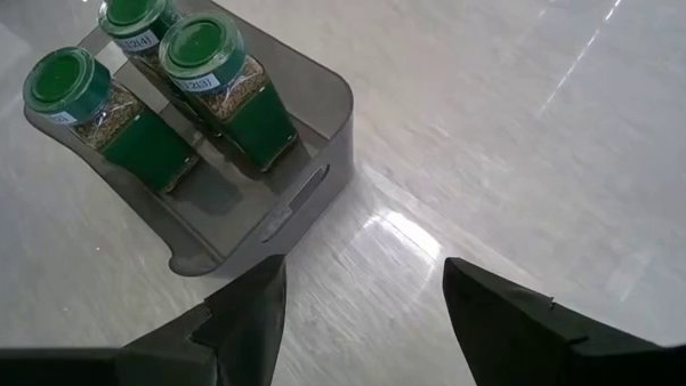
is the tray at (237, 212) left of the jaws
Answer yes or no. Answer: yes
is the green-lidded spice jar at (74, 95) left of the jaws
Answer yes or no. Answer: yes
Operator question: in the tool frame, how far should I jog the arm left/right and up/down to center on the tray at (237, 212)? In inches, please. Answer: In the tool frame, pointing the fingers straight at the tray at (237, 212) calls for a shift of 3.2 inches to the left and 1.9 inches down.
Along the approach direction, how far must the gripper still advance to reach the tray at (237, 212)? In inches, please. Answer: Roughly 6.7 inches ahead of the tips.
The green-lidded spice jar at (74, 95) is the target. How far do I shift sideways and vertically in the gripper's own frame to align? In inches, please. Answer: The gripper should go 5.9 inches to the left and 1.7 inches up.
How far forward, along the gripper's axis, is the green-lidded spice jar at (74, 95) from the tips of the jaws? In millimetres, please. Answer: Still 113 millimetres.
